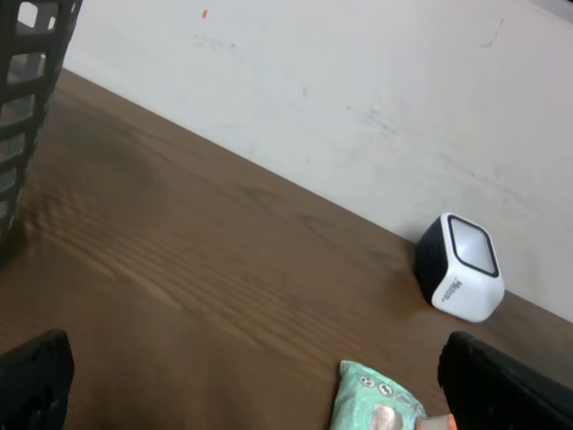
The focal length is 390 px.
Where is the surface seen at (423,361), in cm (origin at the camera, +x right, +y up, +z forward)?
(14.0, -15.1, 41.1)

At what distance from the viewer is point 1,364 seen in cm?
7.1

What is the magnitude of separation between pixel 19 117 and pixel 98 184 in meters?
0.215

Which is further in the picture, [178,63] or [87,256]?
[178,63]

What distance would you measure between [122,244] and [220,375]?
0.146m

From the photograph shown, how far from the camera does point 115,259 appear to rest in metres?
0.317

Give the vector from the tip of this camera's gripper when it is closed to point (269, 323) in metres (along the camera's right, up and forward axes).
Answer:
(-0.007, -0.063, 0.253)

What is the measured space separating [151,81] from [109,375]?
18.21 inches

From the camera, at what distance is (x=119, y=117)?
52.2 centimetres

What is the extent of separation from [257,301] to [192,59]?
378 mm

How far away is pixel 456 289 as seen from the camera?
491mm

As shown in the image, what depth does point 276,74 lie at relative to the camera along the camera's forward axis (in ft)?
1.815

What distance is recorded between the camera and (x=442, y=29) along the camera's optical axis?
51.1 centimetres

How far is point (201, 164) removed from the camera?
524mm

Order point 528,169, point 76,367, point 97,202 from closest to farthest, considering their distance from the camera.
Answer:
point 76,367
point 97,202
point 528,169

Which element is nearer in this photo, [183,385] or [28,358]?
[28,358]

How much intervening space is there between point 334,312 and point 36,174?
1.070 ft

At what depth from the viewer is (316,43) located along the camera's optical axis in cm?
53.1

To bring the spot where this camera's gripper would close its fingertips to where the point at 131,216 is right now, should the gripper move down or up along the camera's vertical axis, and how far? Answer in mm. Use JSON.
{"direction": "up", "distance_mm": 32}

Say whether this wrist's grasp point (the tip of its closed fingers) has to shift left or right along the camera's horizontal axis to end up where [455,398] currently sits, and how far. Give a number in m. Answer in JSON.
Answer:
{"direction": "right", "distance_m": 0.048}

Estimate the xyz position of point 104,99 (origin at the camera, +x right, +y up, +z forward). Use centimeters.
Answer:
(-26.8, 16.9, 54.6)

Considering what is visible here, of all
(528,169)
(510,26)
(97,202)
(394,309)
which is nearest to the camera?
(97,202)

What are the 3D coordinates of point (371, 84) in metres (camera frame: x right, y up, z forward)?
(0.116, 0.181, 0.547)

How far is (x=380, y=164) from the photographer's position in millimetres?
597

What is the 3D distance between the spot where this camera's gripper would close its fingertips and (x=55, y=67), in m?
0.173

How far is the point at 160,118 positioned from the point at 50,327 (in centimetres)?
40.4

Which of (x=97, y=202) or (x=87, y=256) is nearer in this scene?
(x=87, y=256)
